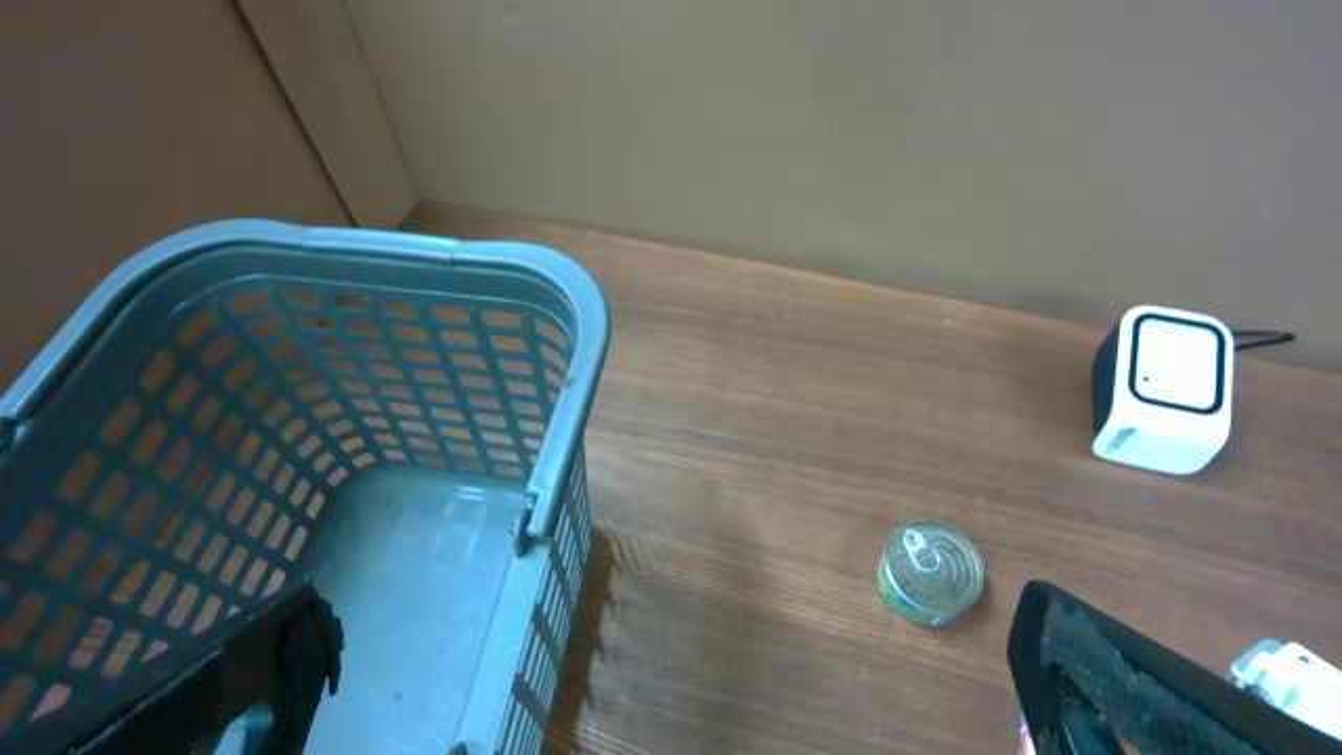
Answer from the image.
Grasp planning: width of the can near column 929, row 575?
~8 cm

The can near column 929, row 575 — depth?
~52 cm

